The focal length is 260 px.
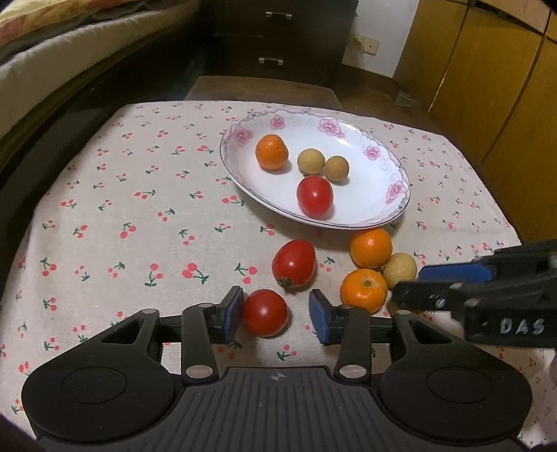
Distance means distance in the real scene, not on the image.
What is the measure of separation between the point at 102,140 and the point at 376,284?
13.15 inches

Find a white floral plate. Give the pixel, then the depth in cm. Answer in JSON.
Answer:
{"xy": [366, 195], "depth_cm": 25.1}

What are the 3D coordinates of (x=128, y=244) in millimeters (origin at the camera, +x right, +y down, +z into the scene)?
(-115, 7, 179)

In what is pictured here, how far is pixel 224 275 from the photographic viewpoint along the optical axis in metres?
0.18

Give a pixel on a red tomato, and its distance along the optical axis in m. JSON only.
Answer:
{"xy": [315, 196], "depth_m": 0.203}

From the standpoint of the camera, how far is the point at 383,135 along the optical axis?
1.164 feet

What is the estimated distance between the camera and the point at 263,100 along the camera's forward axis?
394 mm

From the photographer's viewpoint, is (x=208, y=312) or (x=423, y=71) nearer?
(x=208, y=312)

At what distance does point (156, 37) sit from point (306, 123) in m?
0.45

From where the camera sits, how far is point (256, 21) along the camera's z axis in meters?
0.71

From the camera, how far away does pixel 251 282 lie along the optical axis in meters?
0.18

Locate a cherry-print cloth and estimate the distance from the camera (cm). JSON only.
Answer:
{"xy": [139, 209], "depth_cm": 20.0}

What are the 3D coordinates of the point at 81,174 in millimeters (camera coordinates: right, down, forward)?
(-207, -63, 212)

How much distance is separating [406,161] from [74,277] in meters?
0.40

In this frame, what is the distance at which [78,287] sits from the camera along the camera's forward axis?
0.481 feet

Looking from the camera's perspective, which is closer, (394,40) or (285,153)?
(285,153)

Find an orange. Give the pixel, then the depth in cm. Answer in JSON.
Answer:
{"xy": [371, 248], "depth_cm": 18.5}

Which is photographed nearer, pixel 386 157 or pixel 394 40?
pixel 386 157

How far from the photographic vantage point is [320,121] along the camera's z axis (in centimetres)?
29.5

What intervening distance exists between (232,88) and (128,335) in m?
0.45

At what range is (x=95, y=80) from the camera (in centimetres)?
24.9
